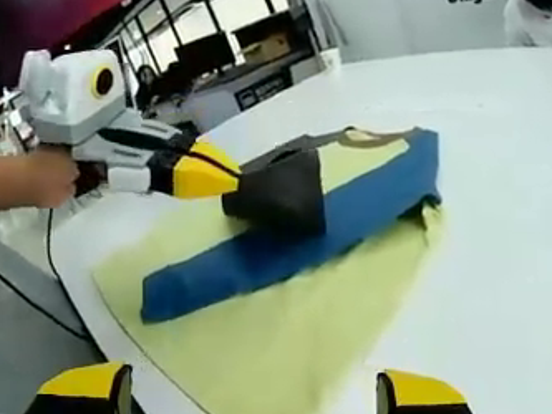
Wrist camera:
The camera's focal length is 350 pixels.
Straight-line distance, the spot at pixel x=332, y=269 to the spot at pixel x=483, y=192 in centimetres? Round it. Leave out the unit.
21
Say the depth of the spot at pixel x=483, y=192. Measure in centimetres. Round it. Leave out the unit.
36
What's the camera depth reading for the spot at pixel x=476, y=285 in centimetres? Round it. Leave out the unit.
26
Tell me the distance from the viewpoint to the spot at pixel x=400, y=216. Measure in centimetres. Round it. Leave out the unit.
35
